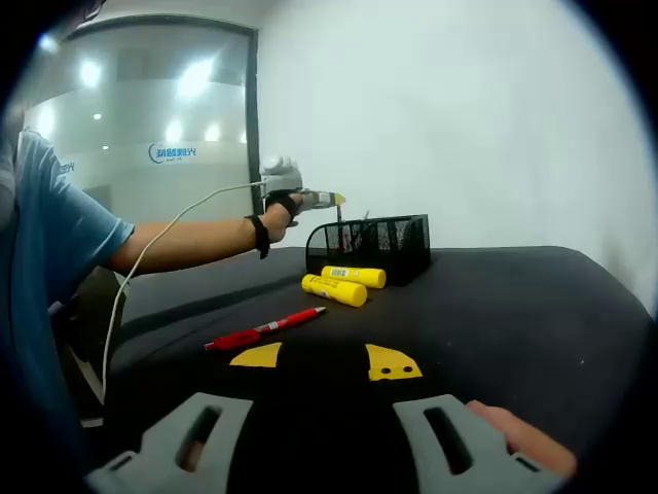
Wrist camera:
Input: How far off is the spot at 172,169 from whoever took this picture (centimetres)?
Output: 76.3
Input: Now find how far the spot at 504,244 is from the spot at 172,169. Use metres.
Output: 1.249
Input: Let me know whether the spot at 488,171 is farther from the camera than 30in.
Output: No
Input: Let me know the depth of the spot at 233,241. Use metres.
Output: 0.326
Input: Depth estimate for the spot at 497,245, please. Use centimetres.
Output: 42.3
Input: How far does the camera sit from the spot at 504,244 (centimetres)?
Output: 40.8
